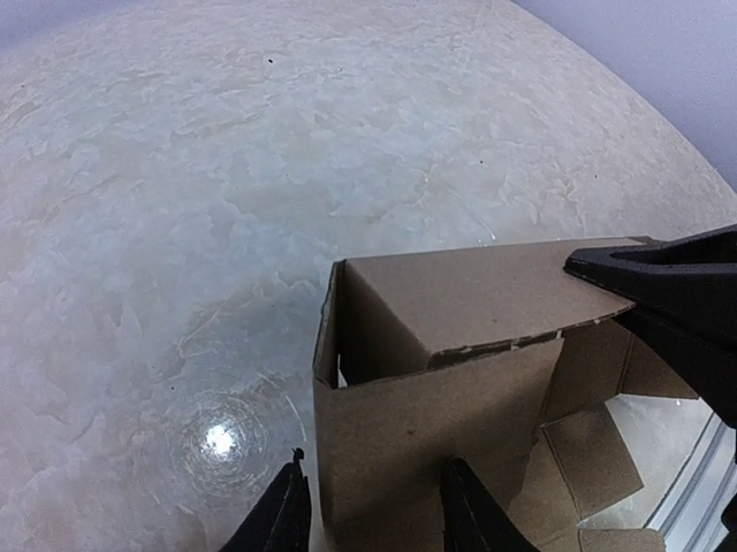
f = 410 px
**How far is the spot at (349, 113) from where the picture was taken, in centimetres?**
It's 30.4 centimetres away.

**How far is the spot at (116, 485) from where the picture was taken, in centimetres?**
It's 14.1 centimetres away.

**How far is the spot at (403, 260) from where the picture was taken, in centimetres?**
It's 12.4 centimetres away.

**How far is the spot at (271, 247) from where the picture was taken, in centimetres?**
It's 22.4 centimetres away.

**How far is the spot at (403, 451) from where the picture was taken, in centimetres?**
It's 8.4 centimetres away.

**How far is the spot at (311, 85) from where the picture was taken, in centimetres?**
It's 31.9 centimetres away.

